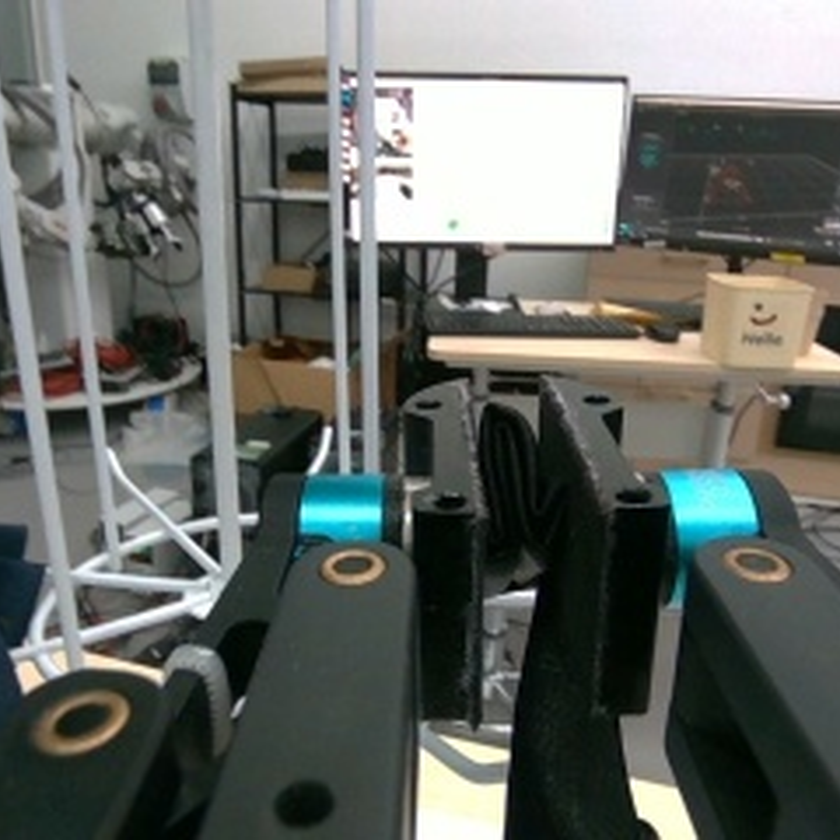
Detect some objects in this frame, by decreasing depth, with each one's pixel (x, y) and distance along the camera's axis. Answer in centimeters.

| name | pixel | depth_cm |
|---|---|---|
| brown cardboard box | [274, 278] | 318.6 |
| black metal shelf | [278, 201] | 304.5 |
| brown cardboard box | [267, 372] | 268.3 |
| computer monitor | [463, 159] | 163.1 |
| black keyboard | [439, 323] | 154.1 |
| beige Hello box | [747, 320] | 132.3 |

